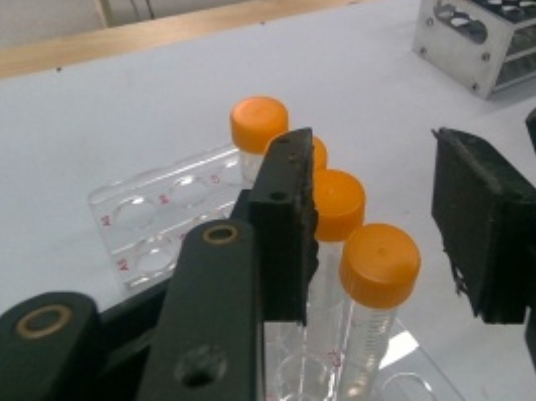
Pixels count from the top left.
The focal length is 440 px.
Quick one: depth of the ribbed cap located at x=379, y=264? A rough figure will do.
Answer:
Close to 11 centimetres.
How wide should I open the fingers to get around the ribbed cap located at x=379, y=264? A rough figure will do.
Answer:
About 2 centimetres across.
